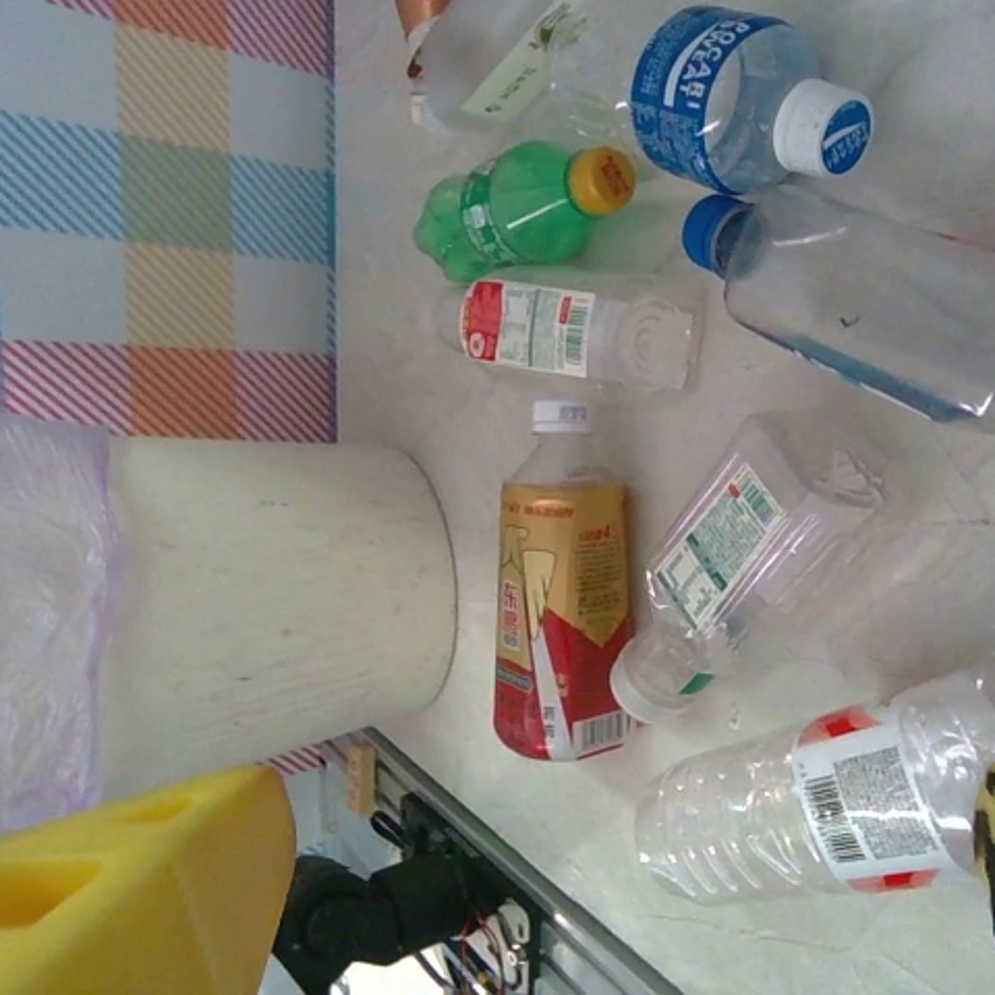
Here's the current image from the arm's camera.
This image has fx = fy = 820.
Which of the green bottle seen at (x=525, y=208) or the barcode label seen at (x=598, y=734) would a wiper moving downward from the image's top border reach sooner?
The green bottle.
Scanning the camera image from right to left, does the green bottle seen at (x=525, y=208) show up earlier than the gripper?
No.
